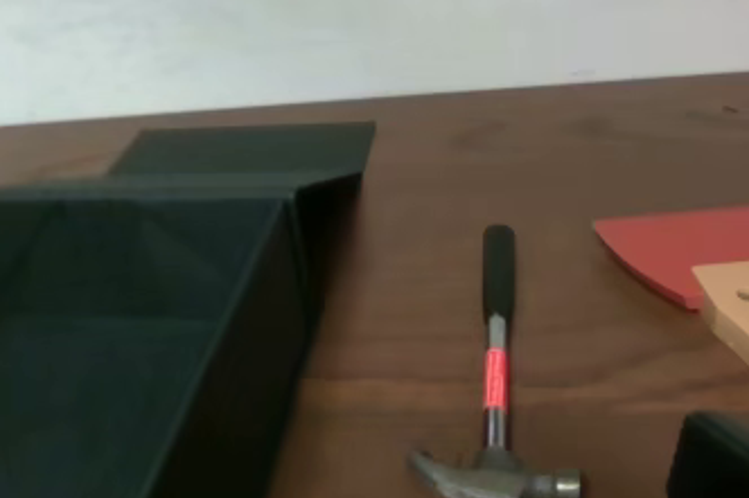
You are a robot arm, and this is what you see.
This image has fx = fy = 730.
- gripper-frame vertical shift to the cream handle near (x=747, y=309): down 0.105 m
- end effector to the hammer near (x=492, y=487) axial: 0.130 m
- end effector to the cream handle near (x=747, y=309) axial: 0.203 m
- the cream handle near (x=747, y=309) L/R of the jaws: right
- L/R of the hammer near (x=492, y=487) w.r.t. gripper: right
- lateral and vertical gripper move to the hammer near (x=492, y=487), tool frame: right 0.064 m and down 0.136 m
